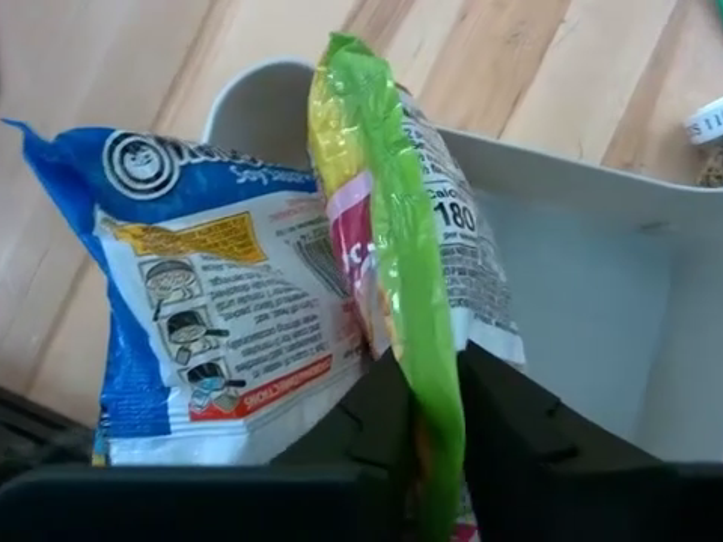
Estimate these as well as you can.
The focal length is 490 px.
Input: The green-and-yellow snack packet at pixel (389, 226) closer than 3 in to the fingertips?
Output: Yes
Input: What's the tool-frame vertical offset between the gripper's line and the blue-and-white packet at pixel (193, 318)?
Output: 0.6 in up
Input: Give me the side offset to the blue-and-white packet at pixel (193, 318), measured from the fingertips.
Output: 1.9 in to the left
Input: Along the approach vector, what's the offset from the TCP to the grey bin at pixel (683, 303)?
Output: 4.0 in
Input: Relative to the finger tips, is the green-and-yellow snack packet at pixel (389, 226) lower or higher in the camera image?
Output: Higher
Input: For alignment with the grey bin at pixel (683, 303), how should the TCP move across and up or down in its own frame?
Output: 4.8 in to the right, then 1.2 in down
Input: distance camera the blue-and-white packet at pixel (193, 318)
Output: 3.8 in
